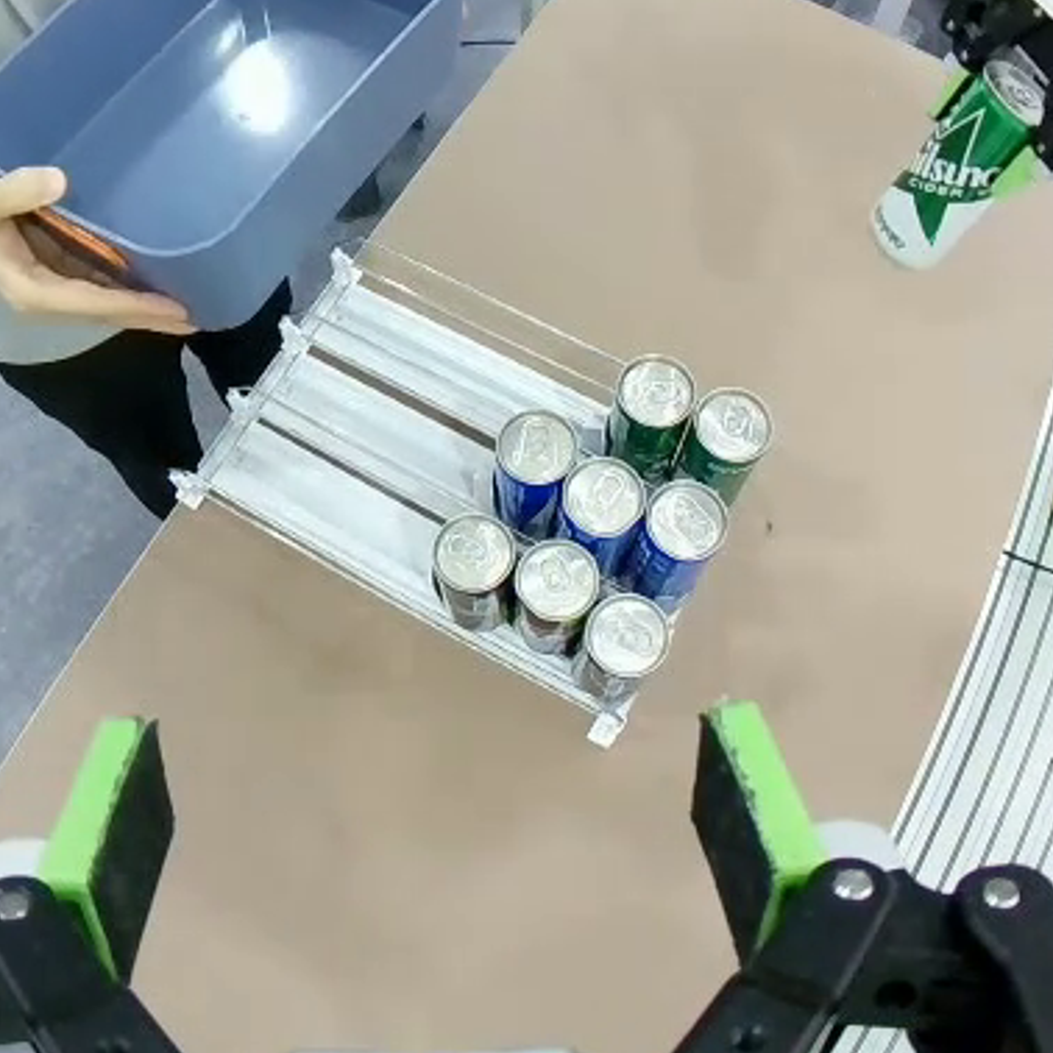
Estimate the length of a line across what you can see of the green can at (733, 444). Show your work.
Real span ≈ 4.8 cm
Edges: (695, 420), (758, 461)
Apparent span = √((758 - 695)² + (461 - 420)²) = 75 px
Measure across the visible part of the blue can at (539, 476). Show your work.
Real span ≈ 4.3 cm
Edges: (494, 476), (564, 476)
Apparent span = 564 - 494 = 70 px
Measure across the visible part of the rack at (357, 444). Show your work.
Real span ≈ 25.5 cm
Edges: (397, 605), (557, 333)
Apparent span = √((557 - 397)² + (605 - 333)²) = 316 px
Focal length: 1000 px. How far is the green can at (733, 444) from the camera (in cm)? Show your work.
Depth = focal length · real span / apparent span = 1000 · 4.8 / 75 = 64.0 cm
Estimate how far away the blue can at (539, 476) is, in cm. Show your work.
Depth = focal length · real span / apparent span = 1000 · 4.3 / 70 = 61.4 cm
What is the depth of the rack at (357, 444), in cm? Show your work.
Depth = focal length · real span / apparent span = 1000 · 25.5 / 316 = 80.7 cm
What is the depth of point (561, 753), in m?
0.678
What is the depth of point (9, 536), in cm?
172.0
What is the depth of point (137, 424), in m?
1.078
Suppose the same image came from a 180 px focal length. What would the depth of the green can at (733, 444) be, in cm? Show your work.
Depth = focal length · real span / apparent span = 180 · 4.8 / 75 = 11.5 cm
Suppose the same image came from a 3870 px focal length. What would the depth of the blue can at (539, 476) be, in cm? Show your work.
Depth = focal length · real span / apparent span = 3870 · 4.3 / 70 = 237.7 cm
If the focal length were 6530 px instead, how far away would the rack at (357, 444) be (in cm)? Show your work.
Depth = focal length · real span / apparent span = 6530 · 25.5 / 316 = 526.9 cm
